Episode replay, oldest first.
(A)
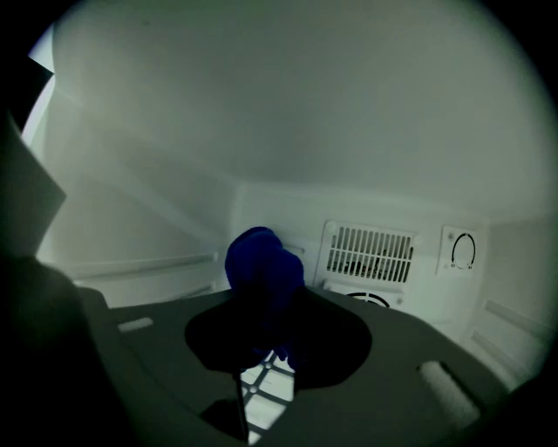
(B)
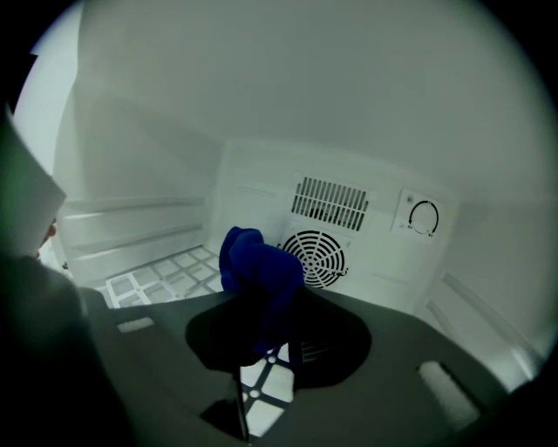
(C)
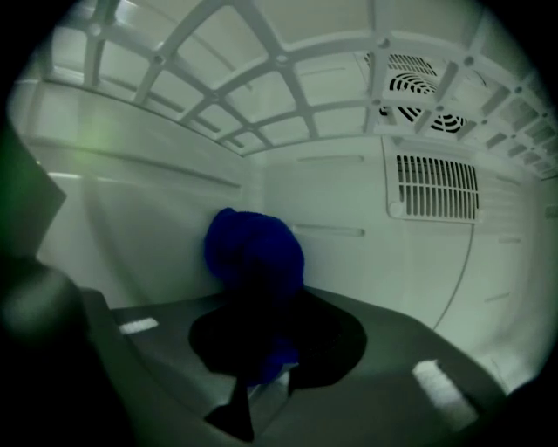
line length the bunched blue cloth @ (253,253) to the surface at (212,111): 4.4 inches.
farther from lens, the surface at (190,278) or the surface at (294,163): The surface at (294,163).
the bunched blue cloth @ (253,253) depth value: 3.4 inches.
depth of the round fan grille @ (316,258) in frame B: 6.0 inches.
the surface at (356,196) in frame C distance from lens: 3.7 inches.
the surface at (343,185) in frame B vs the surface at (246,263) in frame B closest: The surface at (246,263) in frame B.
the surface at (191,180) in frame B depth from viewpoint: 6.1 inches.
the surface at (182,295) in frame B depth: 4.2 inches.
